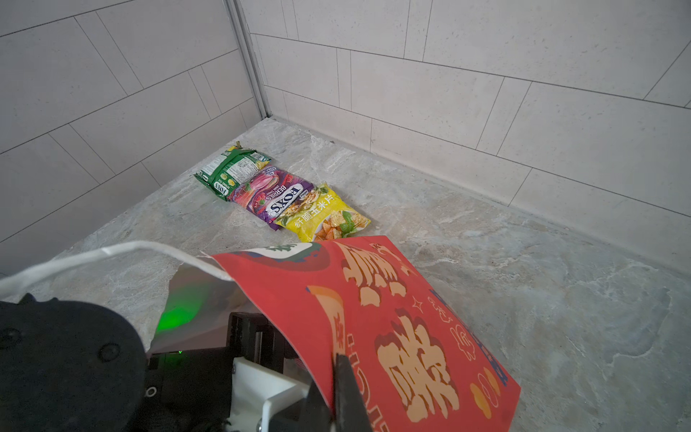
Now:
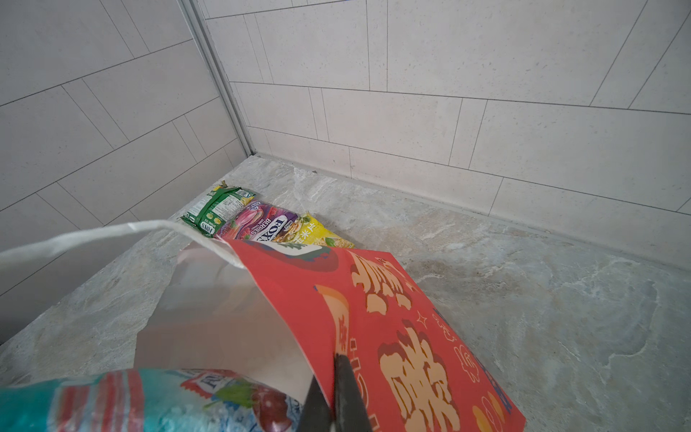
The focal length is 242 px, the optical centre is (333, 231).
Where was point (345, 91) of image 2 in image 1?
[376, 57]
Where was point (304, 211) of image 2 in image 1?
[320, 181]
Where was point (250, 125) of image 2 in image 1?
[268, 84]
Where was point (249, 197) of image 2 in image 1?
[265, 161]
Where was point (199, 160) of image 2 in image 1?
[213, 116]
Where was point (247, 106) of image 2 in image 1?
[266, 63]
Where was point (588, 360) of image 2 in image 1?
[593, 357]
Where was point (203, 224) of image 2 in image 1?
[217, 184]
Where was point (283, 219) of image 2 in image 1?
[299, 188]
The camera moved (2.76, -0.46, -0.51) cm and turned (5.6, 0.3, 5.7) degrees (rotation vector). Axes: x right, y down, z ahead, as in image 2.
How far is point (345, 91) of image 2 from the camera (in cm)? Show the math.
In image 1: (376, 57)
Lens distortion: small, but non-square pixels can throw off triangulation
Depth ≈ 52.7 cm
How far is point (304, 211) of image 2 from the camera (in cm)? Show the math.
In image 1: (320, 181)
Lens distortion: small
Without the rotation = (320, 181) rotated by (-5.6, -0.3, -5.7) degrees = (315, 207)
Shift in x = 315 − 304 = 11 px
Pixels from centre = 315 − 333 = -18 px
Depth = (focal length × move right − pixels from centre × move ahead) / shift = (242 × 2.76 − (-18) × (-0.51)) / 11 = (667.92 − 9.18) / 11 = 658.74 / 11 = 59.9 cm
